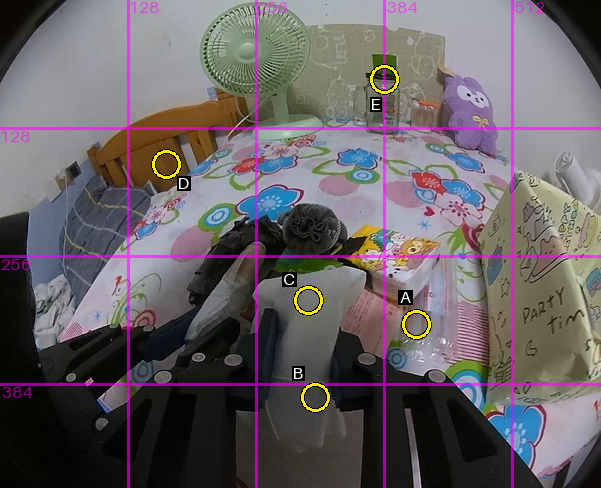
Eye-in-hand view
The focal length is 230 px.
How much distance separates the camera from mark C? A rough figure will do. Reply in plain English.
The camera sees mark C at a depth of 100mm.

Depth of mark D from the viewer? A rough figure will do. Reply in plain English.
Mark D appears at a camera distance of 737mm.

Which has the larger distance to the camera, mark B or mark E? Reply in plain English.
As for mark B and mark E, the farther away is mark E.

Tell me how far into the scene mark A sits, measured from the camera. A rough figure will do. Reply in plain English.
The z-distance from the camera to mark A is 139mm.

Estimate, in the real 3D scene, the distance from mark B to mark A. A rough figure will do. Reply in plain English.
As the crow flies, mark B to mark A is 94mm.

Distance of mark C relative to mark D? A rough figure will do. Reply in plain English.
The 3D distance between mark D and mark C comes to 902mm.

